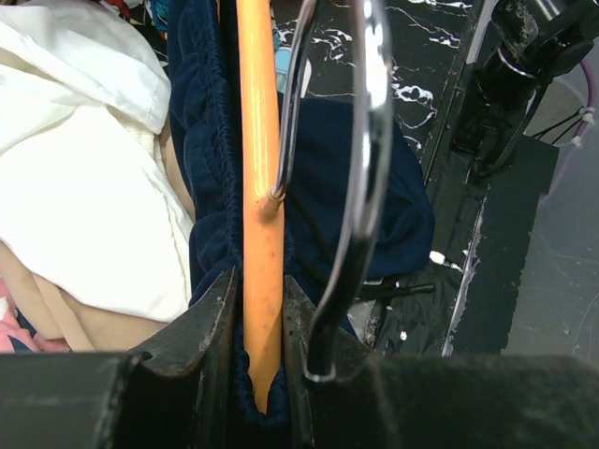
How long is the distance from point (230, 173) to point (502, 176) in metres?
0.402

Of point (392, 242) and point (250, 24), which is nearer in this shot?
point (250, 24)

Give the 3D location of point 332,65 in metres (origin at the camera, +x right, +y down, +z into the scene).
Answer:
(0.040, -0.196, 0.504)

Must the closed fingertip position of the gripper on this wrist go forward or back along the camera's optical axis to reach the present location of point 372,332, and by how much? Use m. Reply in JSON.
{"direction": "forward", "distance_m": 0.256}

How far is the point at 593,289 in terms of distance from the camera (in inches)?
16.98

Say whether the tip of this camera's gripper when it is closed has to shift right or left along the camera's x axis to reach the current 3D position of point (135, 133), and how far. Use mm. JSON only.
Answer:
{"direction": "left", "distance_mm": 154}

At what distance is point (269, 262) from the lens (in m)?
0.114

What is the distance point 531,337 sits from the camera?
410 mm

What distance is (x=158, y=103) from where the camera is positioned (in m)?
0.422

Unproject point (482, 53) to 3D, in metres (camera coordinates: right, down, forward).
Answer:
(0.225, -0.211, 0.519)

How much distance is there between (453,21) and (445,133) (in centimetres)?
17.1

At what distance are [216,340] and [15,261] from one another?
1.195 ft

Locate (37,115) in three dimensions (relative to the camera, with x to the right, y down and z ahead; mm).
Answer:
(-250, -104, 364)

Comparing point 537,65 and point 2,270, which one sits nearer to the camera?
point 2,270

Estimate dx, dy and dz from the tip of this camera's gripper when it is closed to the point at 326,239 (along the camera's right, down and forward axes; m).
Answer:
(0.040, -0.004, 0.246)

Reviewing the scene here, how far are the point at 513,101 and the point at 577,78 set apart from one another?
0.129 m

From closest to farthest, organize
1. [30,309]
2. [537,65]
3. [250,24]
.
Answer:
[250,24] < [30,309] < [537,65]

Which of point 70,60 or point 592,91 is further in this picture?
point 592,91

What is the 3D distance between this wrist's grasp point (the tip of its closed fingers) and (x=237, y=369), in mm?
46

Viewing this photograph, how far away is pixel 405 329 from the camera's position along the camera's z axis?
0.407 metres

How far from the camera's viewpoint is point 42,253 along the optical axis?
13.25 inches

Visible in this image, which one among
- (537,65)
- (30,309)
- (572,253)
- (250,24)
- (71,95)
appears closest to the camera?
(250,24)

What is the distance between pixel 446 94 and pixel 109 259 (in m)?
0.419

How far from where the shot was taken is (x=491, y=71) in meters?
0.457

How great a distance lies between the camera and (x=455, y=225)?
44.5 centimetres

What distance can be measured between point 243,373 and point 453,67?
20.09 inches

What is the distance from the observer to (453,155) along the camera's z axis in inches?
18.60
